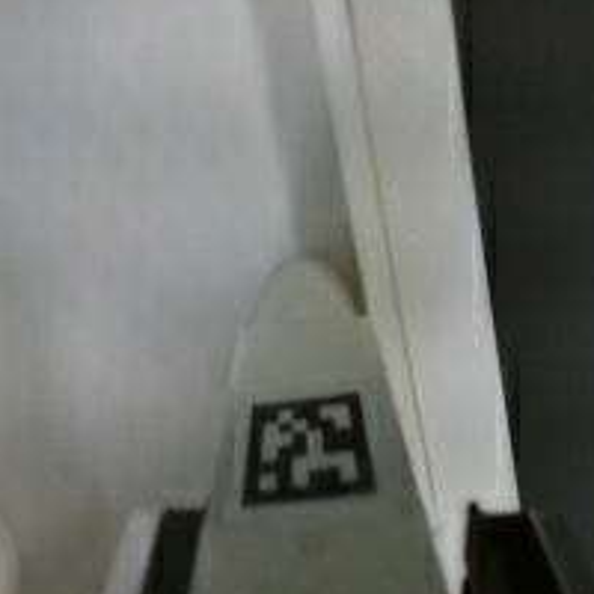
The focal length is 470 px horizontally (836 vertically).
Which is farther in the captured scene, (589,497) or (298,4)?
(589,497)

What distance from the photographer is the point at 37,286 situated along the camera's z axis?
13.9 cm

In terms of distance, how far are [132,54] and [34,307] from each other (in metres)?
0.052

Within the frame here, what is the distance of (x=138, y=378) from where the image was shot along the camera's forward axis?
14.4 cm

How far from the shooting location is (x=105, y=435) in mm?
147

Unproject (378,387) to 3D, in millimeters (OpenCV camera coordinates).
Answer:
(14, 9, 82)

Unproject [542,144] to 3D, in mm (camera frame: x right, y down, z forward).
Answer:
(71, -25, 135)

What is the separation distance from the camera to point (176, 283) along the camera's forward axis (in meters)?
0.139

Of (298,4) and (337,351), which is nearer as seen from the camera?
(337,351)

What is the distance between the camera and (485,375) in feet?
0.380

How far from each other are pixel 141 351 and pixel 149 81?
4.5 cm

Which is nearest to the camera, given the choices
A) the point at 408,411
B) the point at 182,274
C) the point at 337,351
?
the point at 337,351

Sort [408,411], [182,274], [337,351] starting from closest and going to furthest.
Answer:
[337,351], [408,411], [182,274]

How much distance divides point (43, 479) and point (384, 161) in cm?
11.9

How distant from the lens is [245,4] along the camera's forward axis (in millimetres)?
127

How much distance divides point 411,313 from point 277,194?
44 mm

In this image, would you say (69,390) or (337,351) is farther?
(69,390)

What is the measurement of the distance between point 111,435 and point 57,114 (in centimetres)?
5.5

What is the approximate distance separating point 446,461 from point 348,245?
0.143ft

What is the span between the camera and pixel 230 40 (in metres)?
0.128

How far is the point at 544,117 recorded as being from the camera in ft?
0.438

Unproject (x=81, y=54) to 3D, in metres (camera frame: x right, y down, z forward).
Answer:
(-0.058, -0.037, 0.129)

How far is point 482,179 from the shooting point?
0.136 meters
